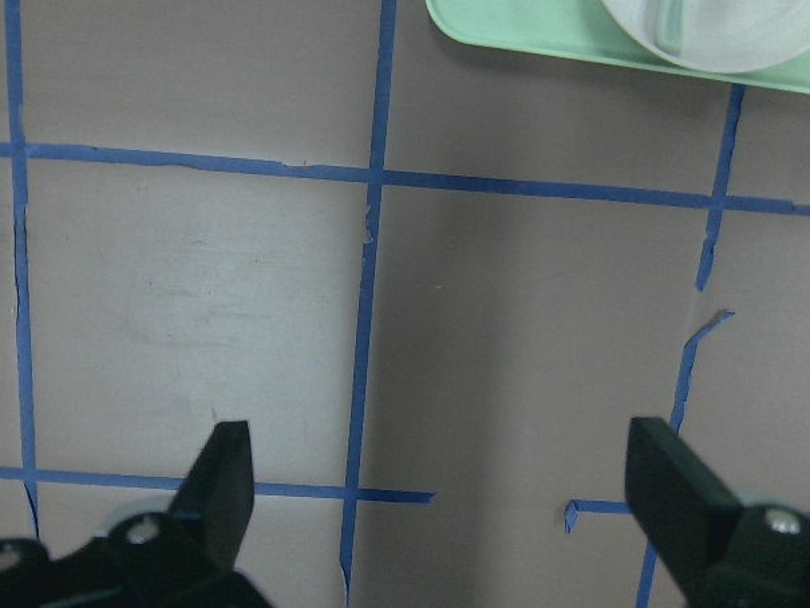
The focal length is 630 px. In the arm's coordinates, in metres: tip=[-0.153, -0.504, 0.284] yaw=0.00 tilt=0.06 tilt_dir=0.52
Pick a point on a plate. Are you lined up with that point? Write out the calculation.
Plate: pixel (707, 18)
Going straight down, the gripper lands at: (398, 268)
Gap right in the picture ~ 0.202 m
Gap up in the picture ~ 0.162 m
Picture right, in the arm's axes = (cos(yaw), sin(yaw)) = (cos(0.00), sin(0.00)) = (1.000, 0.000)
Picture up, in the arm's axes = (-sin(yaw), cos(yaw)) = (0.000, 1.000)
Move = gap right * picture right + gap up * picture up = 0.202 * (1.000, 0.000) + 0.162 * (0.000, 1.000) = (0.202, 0.162) m
Target = tip + move = (-0.153, -0.504) + (0.202, 0.162) = (0.049, -0.342) m
Distance to move = sqrt(0.202**2 + 0.162**2) = 0.259 m
Lined up (within 0.02 m)? 0.259 >= 0.02, so no
